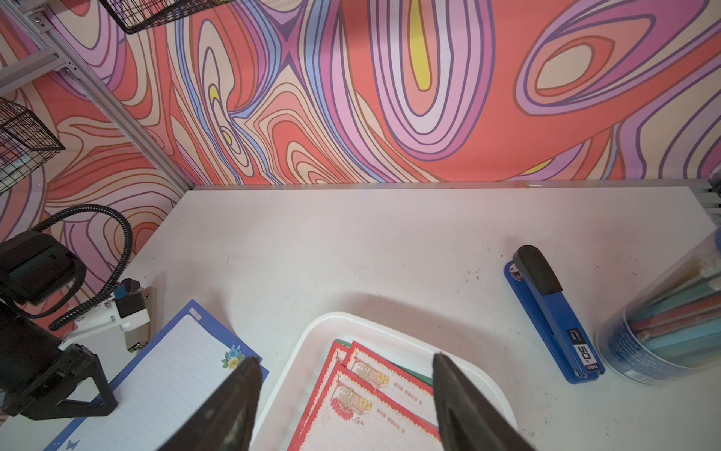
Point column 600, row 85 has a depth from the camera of 385 millimeters.
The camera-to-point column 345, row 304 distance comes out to 432 millimeters.
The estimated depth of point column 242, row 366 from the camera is 86 millimeters.
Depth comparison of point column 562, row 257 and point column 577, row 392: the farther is point column 562, row 257.
